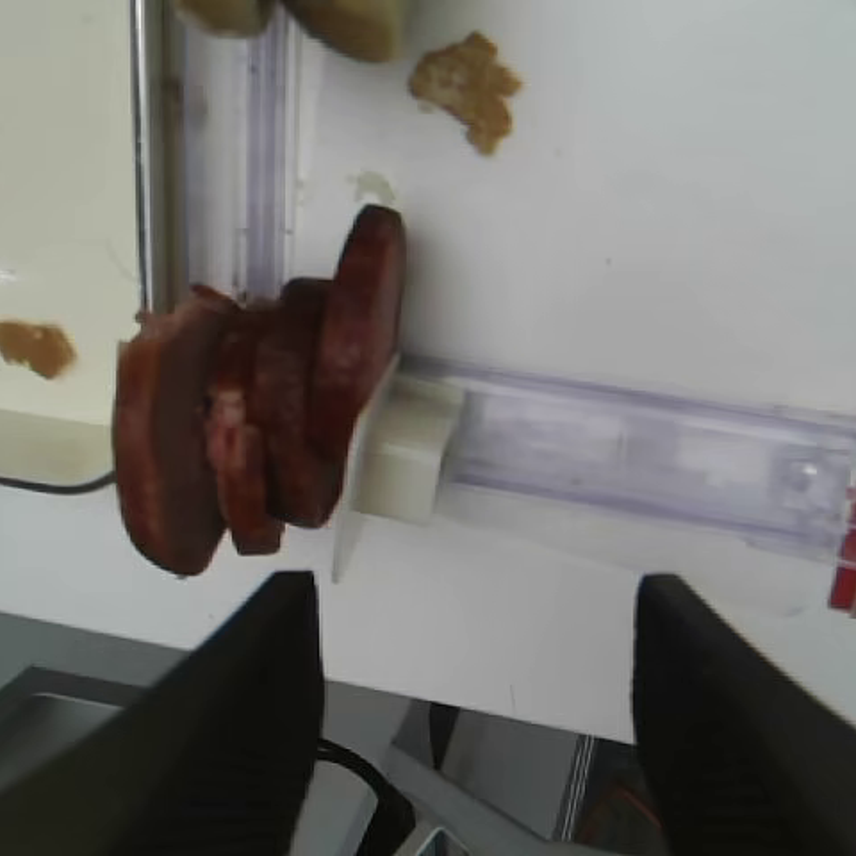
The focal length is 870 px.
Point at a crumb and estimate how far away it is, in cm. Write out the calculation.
Pixel: (460, 79)
Edge pixels: (433, 52), (511, 118)
Span in the image = sqrt((511 - 433)^2 + (118 - 52)^2) = 102 px
Actual span: about 2.3 cm
Depth = focal length * actual span / span in the image = 870 * 2.3 / 102 = 19.6 cm
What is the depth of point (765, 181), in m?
0.203
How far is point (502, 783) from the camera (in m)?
0.591
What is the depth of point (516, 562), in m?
0.243
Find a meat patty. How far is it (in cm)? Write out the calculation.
Pixel: (166, 489)
Edge pixels: (162, 566), (179, 307)
Span in the image = sqrt((179 - 162)^2 + (566 - 307)^2) = 260 px
Actual span: about 5.4 cm
Depth = focal length * actual span / span in the image = 870 * 5.4 / 260 = 18.1 cm
